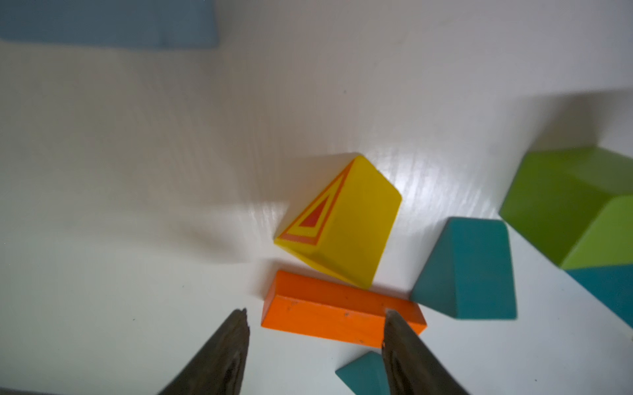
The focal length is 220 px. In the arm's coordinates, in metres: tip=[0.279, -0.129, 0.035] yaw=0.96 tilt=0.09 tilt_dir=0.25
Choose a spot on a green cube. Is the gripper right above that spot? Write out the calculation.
Green cube: at (575, 205)
Where the gripper would land: (313, 281)
Offset right in the image ≈ 0.085 m
Offset up in the image ≈ 0.052 m
Image right, in the arm's axes = (cos(yaw), sin(yaw)) = (cos(0.96), sin(0.96)) = (0.574, 0.819)
Image up, in the arm's axes = (-sin(yaw), cos(yaw)) = (-0.819, 0.574)
Move = offset right × image right + offset up × image up = 0.085 × (0.574, 0.819) + 0.052 × (-0.819, 0.574) = (0.006, 0.099) m
Target = tip + move = (0.279, -0.129) + (0.006, 0.099) = (0.285, -0.030) m
Distance to move = √(0.006² + 0.099²) = 0.099 m
Lined up (within 0.02 m)? 0.099 ≥ 0.02, so no
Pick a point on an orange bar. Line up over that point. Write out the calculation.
Orange bar: at (324, 294)
Where the gripper would land: (313, 281)
Offset right in the image ≈ 0.006 m
Offset up in the image ≈ -0.007 m
Image right, in the arm's axes = (cos(yaw), sin(yaw)) = (cos(0.96), sin(0.96)) = (0.574, 0.819)
Image up, in the arm's axes = (-sin(yaw), cos(yaw)) = (-0.819, 0.574)
Move = offset right × image right + offset up × image up = 0.006 × (0.574, 0.819) + (-0.007) × (-0.819, 0.574) = (0.009, 0.001) m
Target = tip + move = (0.279, -0.129) + (0.009, 0.001) = (0.288, -0.128) m
Distance to move = √(0.009² + 0.001²) = 0.009 m
Lined up before moving (within 0.02 m)? 0.009 < 0.02, so yes
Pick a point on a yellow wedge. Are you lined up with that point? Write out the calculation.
Yellow wedge: at (346, 222)
Where the gripper would land: (313, 281)
Offset right in the image ≈ 0.010 m
Offset up in the image ≈ 0.046 m
Image right, in the arm's axes = (cos(yaw), sin(yaw)) = (cos(0.96), sin(0.96)) = (0.574, 0.819)
Image up, in the arm's axes = (-sin(yaw), cos(yaw)) = (-0.819, 0.574)
Move = offset right × image right + offset up × image up = 0.010 × (0.574, 0.819) + 0.046 × (-0.819, 0.574) = (-0.032, 0.035) m
Target = tip + move = (0.279, -0.129) + (-0.032, 0.035) = (0.247, -0.094) m
Distance to move = √((-0.032)² + 0.035²) = 0.047 m
Lined up (within 0.02 m)? 0.047 ≥ 0.02, so no
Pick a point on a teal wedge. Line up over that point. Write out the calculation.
Teal wedge: at (469, 270)
Where the gripper would land: (313, 281)
Offset right in the image ≈ 0.069 m
Offset up in the image ≈ 0.015 m
Image right, in the arm's axes = (cos(yaw), sin(yaw)) = (cos(0.96), sin(0.96)) = (0.574, 0.819)
Image up, in the arm's axes = (-sin(yaw), cos(yaw)) = (-0.819, 0.574)
Move = offset right × image right + offset up × image up = 0.069 × (0.574, 0.819) + 0.015 × (-0.819, 0.574) = (0.027, 0.065) m
Target = tip + move = (0.279, -0.129) + (0.027, 0.065) = (0.306, -0.064) m
Distance to move = √(0.027² + 0.065²) = 0.070 m
Lined up before moving (within 0.02 m)? 0.070 ≥ 0.02, so no
